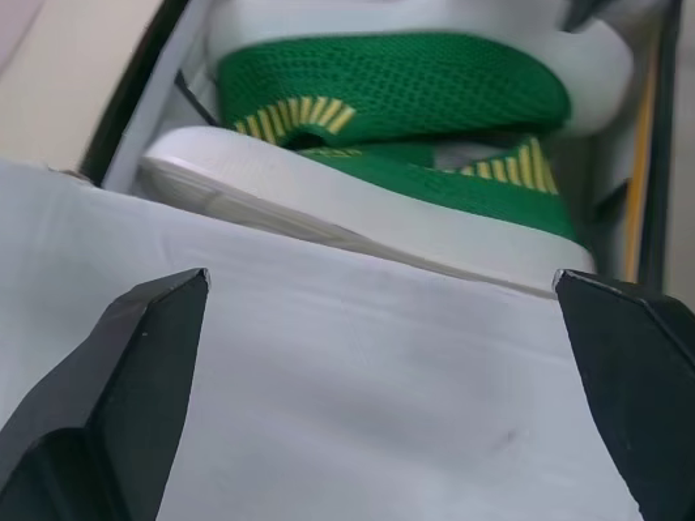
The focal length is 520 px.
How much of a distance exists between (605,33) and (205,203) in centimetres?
13.5

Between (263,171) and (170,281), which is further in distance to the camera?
(263,171)

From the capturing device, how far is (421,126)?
17.3 cm

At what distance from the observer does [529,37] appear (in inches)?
6.47

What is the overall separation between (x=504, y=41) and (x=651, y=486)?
139mm

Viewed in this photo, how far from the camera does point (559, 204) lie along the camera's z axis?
0.157 metres

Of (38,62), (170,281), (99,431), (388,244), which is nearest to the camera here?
(99,431)

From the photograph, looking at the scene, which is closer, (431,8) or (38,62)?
(431,8)

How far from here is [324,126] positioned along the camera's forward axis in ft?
0.580

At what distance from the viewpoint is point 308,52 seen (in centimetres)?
17.9

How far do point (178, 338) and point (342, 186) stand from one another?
7.3 cm

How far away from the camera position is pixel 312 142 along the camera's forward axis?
181 millimetres

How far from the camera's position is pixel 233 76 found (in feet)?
0.620

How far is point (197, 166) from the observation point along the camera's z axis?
0.465 feet

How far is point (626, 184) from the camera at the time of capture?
170mm

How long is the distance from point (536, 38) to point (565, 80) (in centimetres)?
1.6

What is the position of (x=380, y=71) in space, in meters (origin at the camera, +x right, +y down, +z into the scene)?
(0.011, -0.064, 0.174)

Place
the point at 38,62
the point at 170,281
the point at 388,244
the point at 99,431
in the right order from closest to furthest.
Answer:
the point at 99,431, the point at 170,281, the point at 388,244, the point at 38,62

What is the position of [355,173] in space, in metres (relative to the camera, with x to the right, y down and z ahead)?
(0.002, -0.026, 0.153)

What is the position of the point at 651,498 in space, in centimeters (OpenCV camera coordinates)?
(4.3, 3.4, 7.2)

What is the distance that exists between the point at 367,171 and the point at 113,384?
0.108 m

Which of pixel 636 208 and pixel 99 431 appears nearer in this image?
pixel 99 431
